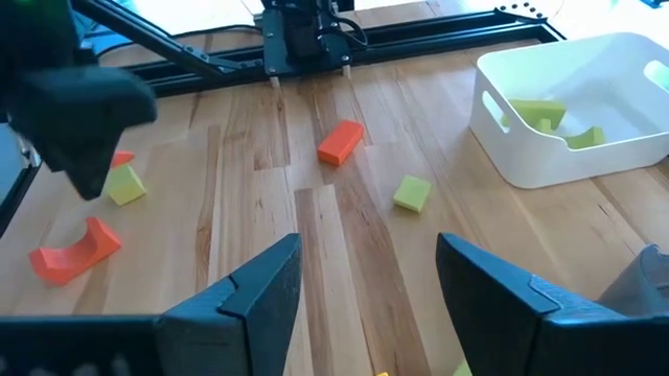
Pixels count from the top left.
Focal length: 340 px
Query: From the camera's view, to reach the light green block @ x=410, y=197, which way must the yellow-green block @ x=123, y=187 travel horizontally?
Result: Right
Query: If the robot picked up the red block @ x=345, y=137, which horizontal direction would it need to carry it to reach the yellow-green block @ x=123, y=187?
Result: Left
